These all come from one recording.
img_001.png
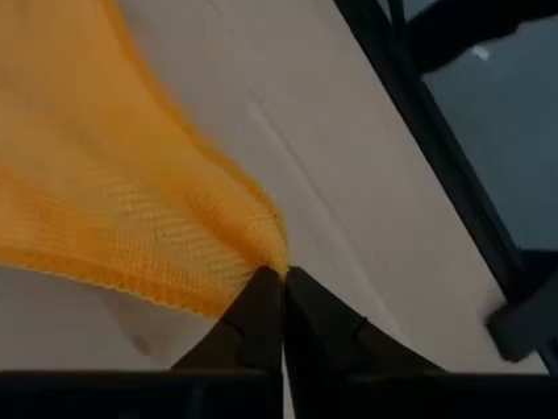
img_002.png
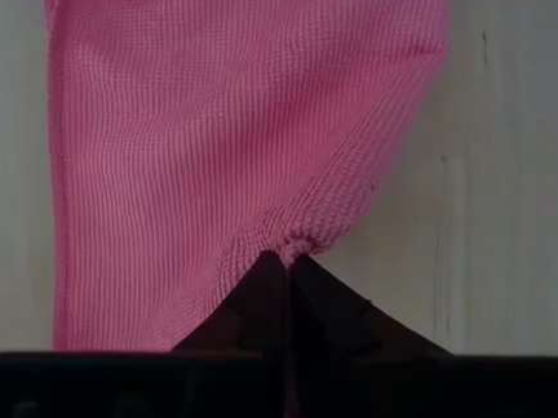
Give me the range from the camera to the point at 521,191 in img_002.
16 cm
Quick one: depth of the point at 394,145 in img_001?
19 cm
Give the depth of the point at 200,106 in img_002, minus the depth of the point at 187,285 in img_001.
4 cm
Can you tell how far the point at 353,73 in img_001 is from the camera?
19 cm
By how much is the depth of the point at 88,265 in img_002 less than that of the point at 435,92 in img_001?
5 cm
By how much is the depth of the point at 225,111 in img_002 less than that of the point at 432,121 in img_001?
6 cm
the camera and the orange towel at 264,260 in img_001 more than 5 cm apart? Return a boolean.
true
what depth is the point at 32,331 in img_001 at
13 cm
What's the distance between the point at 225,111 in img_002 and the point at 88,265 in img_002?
8 cm
